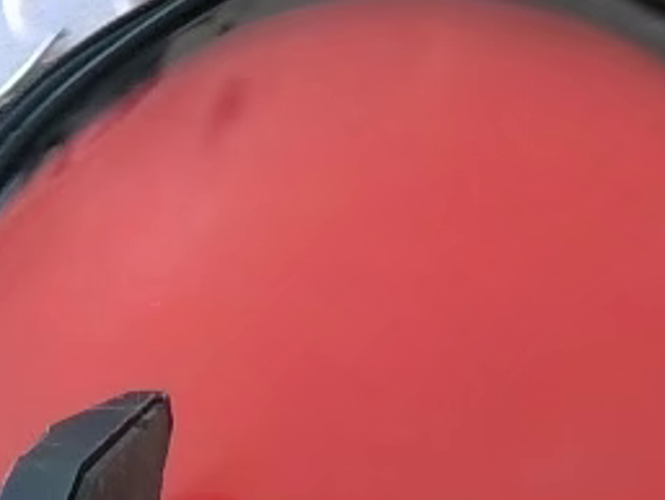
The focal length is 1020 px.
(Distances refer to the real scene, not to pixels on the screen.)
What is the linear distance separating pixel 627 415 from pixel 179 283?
0.080m

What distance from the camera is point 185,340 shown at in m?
0.176

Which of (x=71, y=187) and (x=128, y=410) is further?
(x=71, y=187)

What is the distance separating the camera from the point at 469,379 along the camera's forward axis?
16.7 centimetres

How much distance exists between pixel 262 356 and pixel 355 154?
0.041 metres

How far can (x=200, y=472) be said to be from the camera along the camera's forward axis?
16.5cm

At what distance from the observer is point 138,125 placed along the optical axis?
0.194m

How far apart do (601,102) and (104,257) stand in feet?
0.307

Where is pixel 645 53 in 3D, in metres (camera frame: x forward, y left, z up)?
(0.189, -0.058, 0.036)

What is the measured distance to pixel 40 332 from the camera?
0.178 m

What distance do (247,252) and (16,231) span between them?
4.2cm

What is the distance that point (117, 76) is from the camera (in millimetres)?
198

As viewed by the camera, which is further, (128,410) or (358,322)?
(358,322)

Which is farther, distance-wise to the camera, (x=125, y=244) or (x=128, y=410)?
(x=125, y=244)

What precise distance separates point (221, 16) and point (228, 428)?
8.1cm

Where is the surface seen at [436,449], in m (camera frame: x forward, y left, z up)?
(0.163, -0.017, -0.032)

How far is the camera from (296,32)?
0.653ft

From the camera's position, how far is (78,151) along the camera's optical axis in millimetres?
193

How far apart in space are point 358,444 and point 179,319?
0.127 feet

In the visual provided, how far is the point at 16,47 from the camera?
9.42 inches

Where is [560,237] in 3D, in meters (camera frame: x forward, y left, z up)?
(0.177, -0.040, 0.002)
